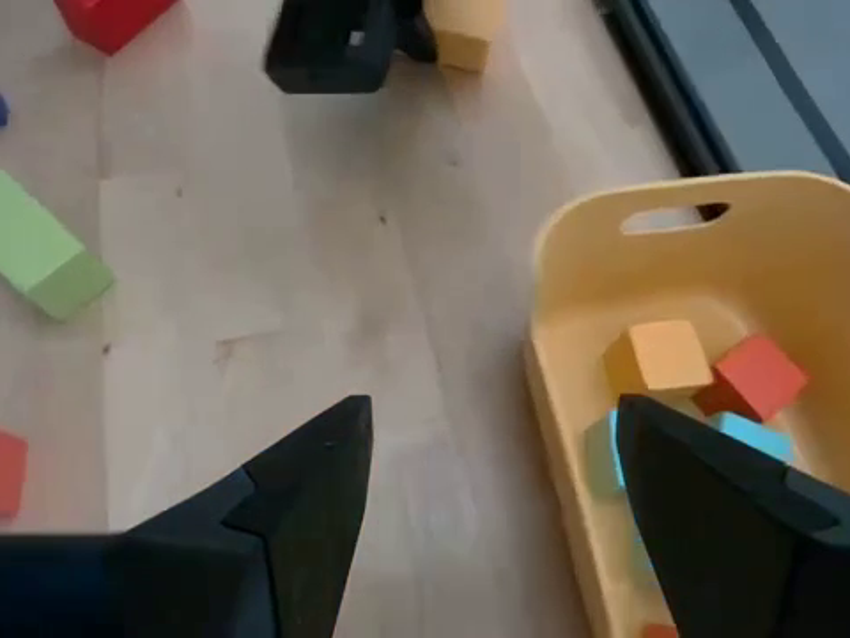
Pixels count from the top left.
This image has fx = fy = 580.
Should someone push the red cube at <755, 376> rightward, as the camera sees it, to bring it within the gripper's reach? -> No
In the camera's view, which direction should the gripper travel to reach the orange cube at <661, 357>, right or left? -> Right
